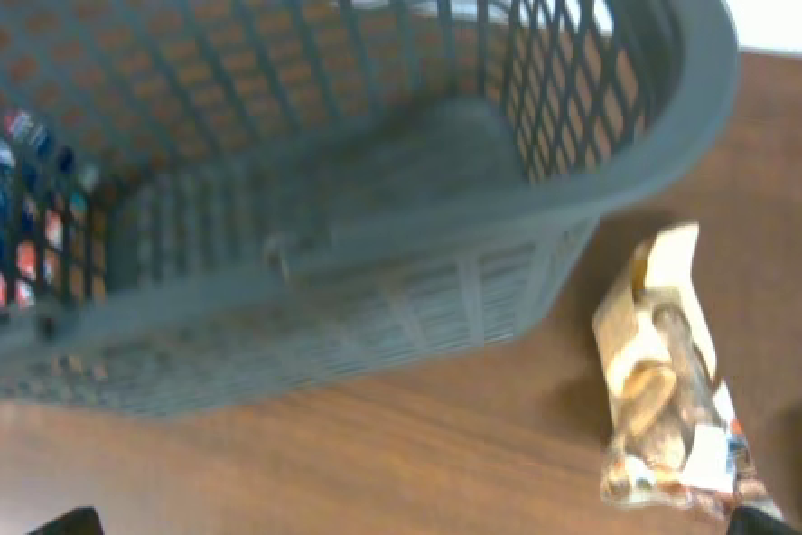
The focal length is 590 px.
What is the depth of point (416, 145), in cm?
51.6
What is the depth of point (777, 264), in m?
0.460
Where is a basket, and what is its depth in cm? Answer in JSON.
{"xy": [212, 201], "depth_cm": 52.4}
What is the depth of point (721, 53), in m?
0.204
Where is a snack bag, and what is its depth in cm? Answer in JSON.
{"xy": [681, 467], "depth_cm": 38.1}
